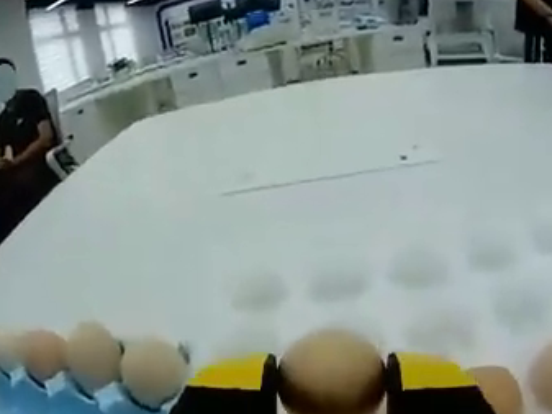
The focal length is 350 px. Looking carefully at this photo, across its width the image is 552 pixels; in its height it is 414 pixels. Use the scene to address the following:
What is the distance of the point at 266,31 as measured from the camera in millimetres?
2483

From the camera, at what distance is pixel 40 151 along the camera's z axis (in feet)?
5.124

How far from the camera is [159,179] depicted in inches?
21.26

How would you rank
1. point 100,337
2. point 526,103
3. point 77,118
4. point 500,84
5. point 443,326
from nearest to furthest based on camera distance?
point 443,326, point 100,337, point 526,103, point 500,84, point 77,118

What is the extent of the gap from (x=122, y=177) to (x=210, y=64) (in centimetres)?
212.9

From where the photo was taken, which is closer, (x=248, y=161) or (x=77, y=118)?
(x=248, y=161)

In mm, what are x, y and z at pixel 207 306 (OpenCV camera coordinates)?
(-57, 80, 269)

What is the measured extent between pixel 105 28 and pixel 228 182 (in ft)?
22.307

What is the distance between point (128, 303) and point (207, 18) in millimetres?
6000

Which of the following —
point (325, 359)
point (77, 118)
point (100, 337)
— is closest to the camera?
point (325, 359)

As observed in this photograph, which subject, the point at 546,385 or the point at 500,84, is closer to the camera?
the point at 546,385

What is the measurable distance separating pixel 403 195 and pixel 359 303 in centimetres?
17.4

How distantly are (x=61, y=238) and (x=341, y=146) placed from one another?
0.440 metres

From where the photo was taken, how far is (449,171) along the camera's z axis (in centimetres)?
35.9

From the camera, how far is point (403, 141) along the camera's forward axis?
0.454 metres

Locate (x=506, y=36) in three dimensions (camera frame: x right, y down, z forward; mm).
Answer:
(1292, -992, 1480)

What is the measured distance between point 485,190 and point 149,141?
706 mm

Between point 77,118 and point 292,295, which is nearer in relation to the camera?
point 292,295

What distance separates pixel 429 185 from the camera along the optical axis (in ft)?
1.128

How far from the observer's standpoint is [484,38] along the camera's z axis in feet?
6.847

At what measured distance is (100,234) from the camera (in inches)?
16.69

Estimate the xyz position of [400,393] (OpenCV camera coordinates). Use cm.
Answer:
(3.1, 5.0, 7.7)

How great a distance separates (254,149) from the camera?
1.812 feet
